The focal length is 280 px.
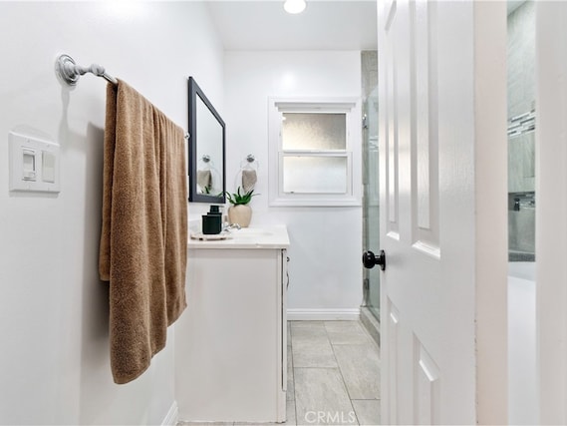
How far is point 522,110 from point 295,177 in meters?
2.35

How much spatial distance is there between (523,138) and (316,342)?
7.01 ft

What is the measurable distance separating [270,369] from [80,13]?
1.53 meters

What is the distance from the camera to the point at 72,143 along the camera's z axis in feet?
2.29

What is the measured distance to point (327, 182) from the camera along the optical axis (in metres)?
2.75

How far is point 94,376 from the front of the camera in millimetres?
782

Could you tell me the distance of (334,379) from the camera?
174cm

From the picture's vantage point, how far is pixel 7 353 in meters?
0.52

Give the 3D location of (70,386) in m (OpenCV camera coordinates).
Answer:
(-0.53, 0.43, 0.69)

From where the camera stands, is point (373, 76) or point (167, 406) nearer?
point (167, 406)

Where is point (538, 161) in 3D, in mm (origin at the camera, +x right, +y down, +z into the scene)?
(243, -49, 275)

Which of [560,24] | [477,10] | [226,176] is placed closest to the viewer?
[560,24]

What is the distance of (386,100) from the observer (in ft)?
2.88

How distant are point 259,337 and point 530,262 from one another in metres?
1.24

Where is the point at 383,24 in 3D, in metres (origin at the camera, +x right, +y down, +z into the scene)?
(0.30, -0.57, 0.87)

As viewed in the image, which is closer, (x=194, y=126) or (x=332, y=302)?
(x=194, y=126)

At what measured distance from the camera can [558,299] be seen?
252 mm

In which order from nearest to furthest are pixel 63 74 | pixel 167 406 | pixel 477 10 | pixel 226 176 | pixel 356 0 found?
pixel 477 10 → pixel 63 74 → pixel 167 406 → pixel 356 0 → pixel 226 176

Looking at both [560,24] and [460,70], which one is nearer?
[560,24]

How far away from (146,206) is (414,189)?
74cm

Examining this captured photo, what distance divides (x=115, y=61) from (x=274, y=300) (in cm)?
115

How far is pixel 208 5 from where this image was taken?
201cm

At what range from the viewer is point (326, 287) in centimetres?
268
